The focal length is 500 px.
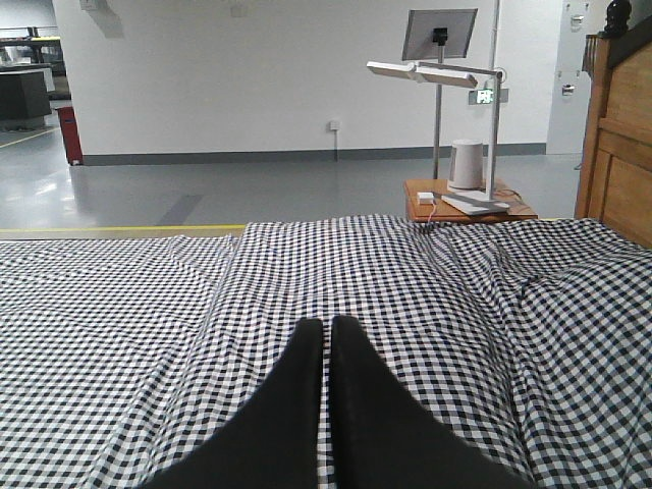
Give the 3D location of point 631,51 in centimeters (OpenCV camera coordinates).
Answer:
(74.5, -43.3, 124.0)

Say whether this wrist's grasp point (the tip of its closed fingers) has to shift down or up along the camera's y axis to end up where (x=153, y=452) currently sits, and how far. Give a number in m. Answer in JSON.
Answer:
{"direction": "down", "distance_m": 0.266}

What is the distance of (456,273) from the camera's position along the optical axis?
3.688 feet

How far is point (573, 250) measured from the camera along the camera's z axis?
4.123 feet

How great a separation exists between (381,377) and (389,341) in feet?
2.45

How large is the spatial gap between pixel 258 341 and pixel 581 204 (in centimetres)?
111.0

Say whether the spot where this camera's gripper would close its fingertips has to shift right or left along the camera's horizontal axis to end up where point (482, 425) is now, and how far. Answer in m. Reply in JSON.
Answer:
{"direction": "right", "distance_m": 0.195}

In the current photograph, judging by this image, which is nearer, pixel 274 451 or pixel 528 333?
pixel 274 451

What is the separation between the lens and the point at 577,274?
37.39 inches

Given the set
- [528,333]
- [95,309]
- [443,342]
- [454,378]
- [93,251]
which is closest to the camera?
[454,378]

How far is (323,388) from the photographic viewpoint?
0.282 ft

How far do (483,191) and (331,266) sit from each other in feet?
2.98

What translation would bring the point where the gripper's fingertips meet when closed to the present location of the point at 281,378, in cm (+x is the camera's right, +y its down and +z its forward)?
(-0.8, -0.4, -3.2)

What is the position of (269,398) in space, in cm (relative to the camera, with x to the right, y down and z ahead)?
(-0.9, 2.7, 8.2)

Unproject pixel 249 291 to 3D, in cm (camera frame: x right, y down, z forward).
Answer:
(-16.8, 13.9, 111.1)

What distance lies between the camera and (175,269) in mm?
1315

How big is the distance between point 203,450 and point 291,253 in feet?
3.83

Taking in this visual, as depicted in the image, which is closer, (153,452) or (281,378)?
(281,378)

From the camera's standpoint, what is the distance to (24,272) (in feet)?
4.40

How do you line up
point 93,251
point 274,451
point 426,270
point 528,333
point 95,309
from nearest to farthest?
1. point 274,451
2. point 528,333
3. point 426,270
4. point 95,309
5. point 93,251

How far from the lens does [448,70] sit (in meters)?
1.43

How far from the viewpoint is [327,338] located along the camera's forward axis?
0.10 m

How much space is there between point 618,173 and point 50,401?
1.37 meters

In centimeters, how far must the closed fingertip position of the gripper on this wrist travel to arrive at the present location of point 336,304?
88.6

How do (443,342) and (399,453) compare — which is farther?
(443,342)

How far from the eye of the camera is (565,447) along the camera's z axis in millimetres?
674

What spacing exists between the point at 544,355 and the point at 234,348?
51.9 centimetres
